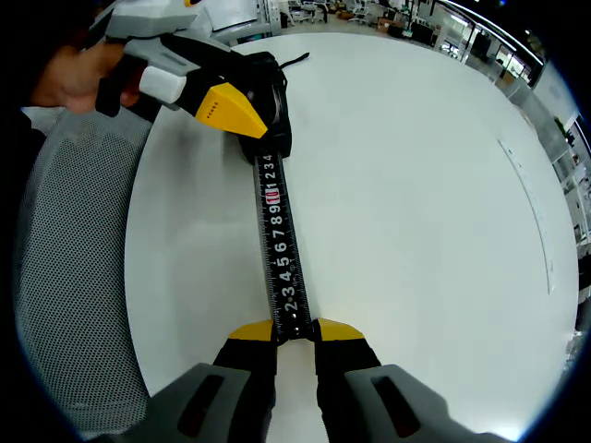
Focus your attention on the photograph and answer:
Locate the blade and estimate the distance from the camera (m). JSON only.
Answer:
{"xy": [278, 240], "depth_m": 0.127}

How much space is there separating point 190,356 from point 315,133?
23.7cm

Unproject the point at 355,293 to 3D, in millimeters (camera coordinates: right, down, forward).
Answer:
(42, 47, 131)

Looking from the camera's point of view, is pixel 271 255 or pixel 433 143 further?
pixel 433 143

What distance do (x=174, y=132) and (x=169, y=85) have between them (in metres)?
0.154

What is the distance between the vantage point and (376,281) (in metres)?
0.133

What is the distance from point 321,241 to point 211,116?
0.118m

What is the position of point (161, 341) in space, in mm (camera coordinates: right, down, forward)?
(-124, 102, 123)

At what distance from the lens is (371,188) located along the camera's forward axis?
15.6cm

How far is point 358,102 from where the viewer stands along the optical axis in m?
0.194

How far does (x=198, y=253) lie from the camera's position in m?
0.147

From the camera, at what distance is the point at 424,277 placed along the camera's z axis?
0.427ft

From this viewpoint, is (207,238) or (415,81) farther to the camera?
(415,81)

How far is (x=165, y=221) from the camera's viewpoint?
0.519 feet

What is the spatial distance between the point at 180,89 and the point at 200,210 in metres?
0.106

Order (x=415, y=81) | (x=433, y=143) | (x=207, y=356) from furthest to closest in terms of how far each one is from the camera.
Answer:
(x=415, y=81)
(x=433, y=143)
(x=207, y=356)

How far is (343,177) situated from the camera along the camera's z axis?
16.1 cm

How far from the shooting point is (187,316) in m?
0.131
